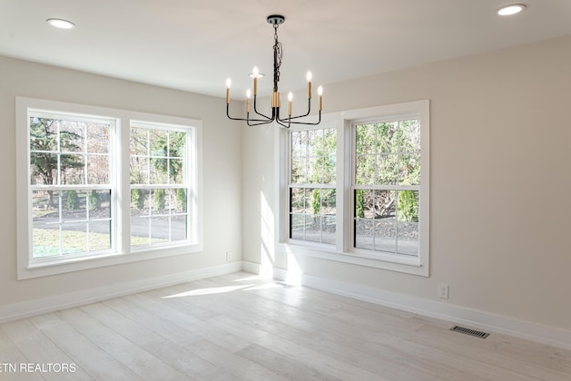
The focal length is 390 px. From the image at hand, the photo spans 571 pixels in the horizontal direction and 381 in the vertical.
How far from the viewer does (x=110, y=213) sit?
4.62 meters

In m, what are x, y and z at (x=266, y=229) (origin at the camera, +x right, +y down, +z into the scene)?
(-0.27, 0.57, 5.62)

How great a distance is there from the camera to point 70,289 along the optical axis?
421 cm

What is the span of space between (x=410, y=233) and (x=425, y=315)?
2.78 feet

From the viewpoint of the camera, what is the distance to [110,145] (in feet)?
15.1

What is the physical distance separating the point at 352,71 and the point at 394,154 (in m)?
1.02

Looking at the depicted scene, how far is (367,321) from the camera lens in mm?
3811

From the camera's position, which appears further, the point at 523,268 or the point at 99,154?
the point at 99,154

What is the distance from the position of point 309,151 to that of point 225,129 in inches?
53.0

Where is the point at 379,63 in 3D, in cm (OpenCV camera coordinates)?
(94, -128, 396)

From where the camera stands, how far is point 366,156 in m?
4.59

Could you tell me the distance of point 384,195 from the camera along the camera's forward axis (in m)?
4.43

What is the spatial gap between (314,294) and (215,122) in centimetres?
274

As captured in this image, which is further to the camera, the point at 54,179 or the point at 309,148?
the point at 309,148

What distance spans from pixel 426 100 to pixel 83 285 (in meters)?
4.17

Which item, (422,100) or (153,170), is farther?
(153,170)

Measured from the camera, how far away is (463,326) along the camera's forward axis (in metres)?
3.69

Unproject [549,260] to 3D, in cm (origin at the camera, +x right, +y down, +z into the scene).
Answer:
(222, 59, 329)

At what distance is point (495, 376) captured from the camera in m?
2.76

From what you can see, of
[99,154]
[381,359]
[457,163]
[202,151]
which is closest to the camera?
[381,359]

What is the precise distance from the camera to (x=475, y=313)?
12.1ft

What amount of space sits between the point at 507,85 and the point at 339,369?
9.24 feet

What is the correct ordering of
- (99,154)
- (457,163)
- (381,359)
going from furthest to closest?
(99,154) → (457,163) → (381,359)
